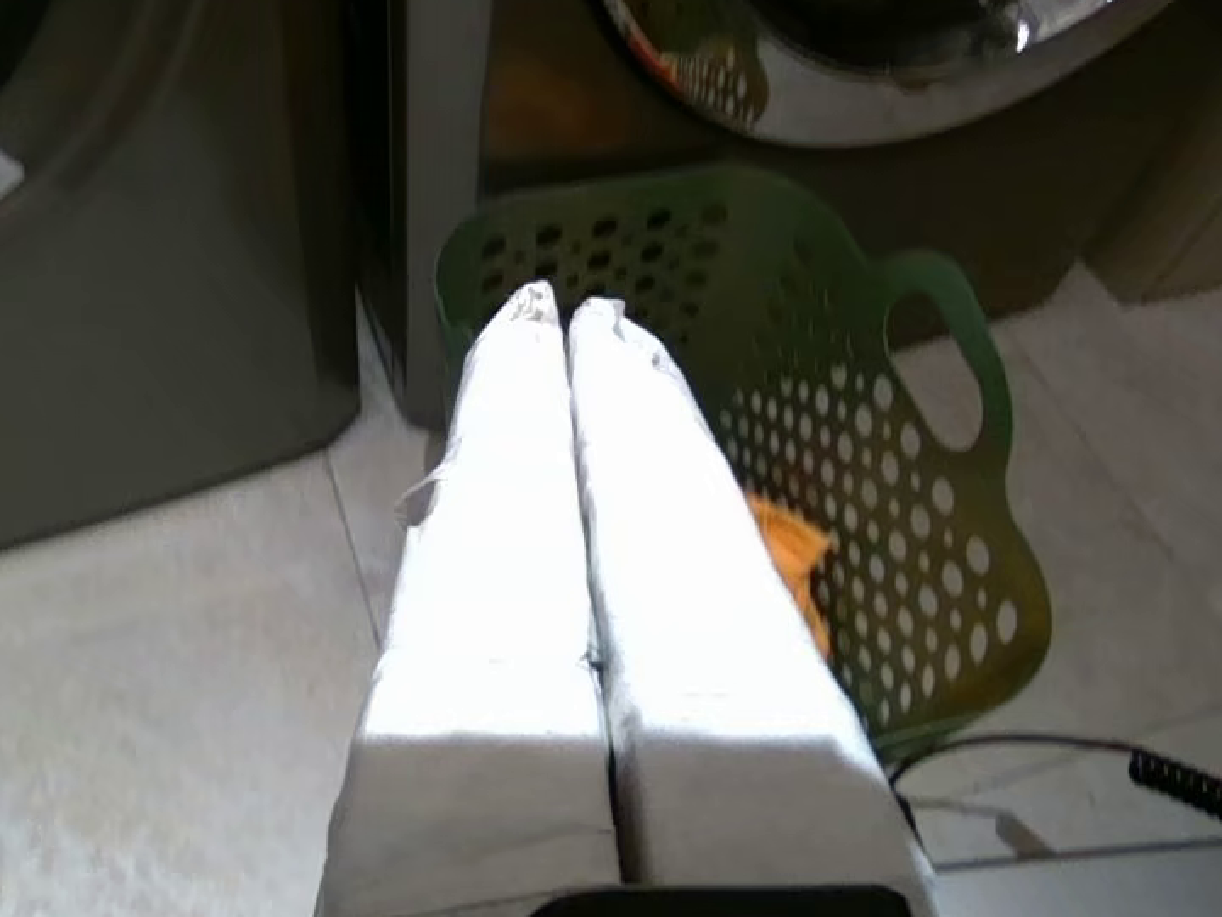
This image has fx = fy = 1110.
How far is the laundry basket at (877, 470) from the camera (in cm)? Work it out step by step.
Real size ≈ 39.5 cm
Endpoints: (569, 185), (1053, 634)
Apparent size = √((1053 − 569)² + (634 − 185)²) = 660 px
Distance = focal length × real size ÷ apparent size = 1110 × 39.5 ÷ 660 = 66.4 cm
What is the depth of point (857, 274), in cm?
70.6
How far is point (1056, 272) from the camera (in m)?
1.054
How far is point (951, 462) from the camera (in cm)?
62.4
